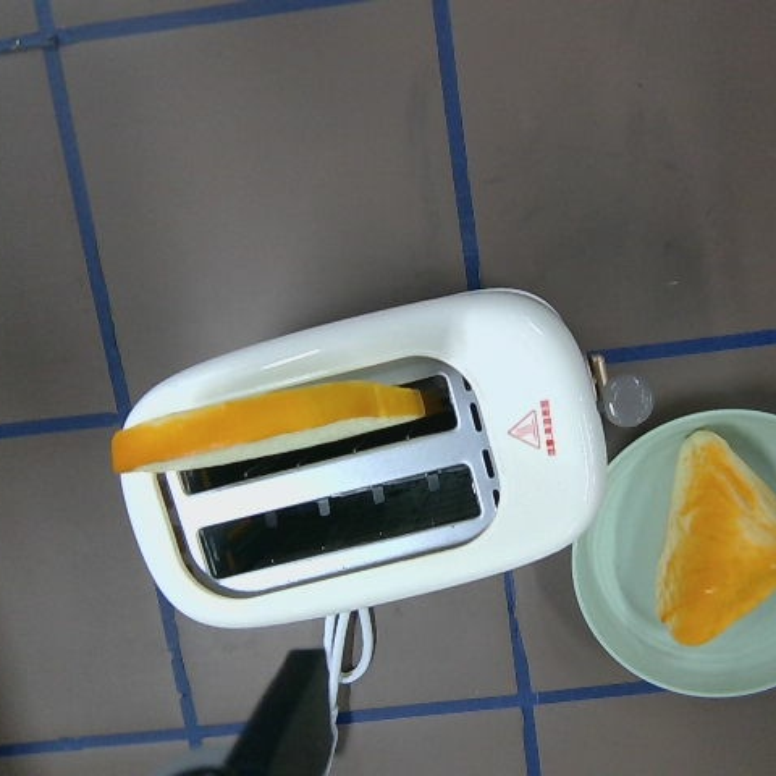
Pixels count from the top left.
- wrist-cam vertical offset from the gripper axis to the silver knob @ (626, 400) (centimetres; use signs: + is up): +1.2
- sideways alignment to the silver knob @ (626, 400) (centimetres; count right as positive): +7.3
